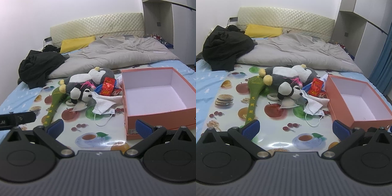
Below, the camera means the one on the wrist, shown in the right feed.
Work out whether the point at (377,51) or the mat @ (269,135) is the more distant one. point at (377,51)
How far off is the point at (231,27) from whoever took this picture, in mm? 1466
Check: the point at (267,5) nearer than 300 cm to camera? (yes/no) Yes.
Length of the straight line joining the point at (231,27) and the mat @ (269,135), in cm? 201.1
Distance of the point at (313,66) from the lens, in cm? 87.0
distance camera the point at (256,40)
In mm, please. 1293
